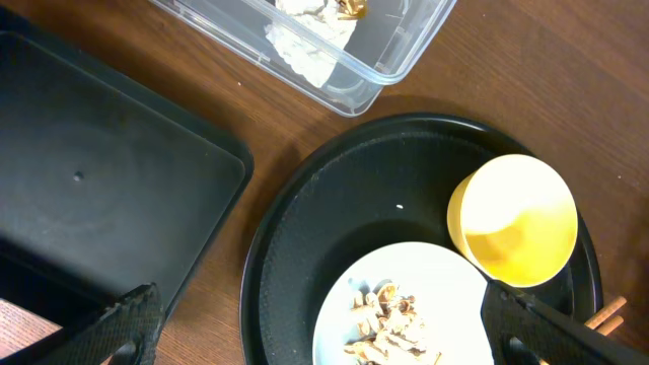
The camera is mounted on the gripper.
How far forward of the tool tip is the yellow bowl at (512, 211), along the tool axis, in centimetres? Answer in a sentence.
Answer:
The axial distance from the jaws to the yellow bowl at (512, 211) is 22.6 centimetres.
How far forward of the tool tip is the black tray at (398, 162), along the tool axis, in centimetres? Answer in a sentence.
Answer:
The axial distance from the jaws to the black tray at (398, 162) is 23.9 centimetres.
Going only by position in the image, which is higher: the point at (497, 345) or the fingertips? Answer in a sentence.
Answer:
In the image, the fingertips appear higher than the point at (497, 345).
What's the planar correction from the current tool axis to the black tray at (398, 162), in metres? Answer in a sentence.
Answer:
The in-plane displacement from the gripper axis to the black tray at (398, 162) amounts to 0.074 metres to the right and 0.056 metres down.
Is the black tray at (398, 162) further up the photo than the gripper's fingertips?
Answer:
Yes.
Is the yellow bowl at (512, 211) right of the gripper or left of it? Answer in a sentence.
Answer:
Relative to my fingers, the yellow bowl at (512, 211) is on my right.
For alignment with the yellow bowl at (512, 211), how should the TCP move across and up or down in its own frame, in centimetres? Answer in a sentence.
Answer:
The in-plane displacement from the gripper axis to the yellow bowl at (512, 211) amounts to 19.7 centimetres to the right and 10.5 centimetres down.
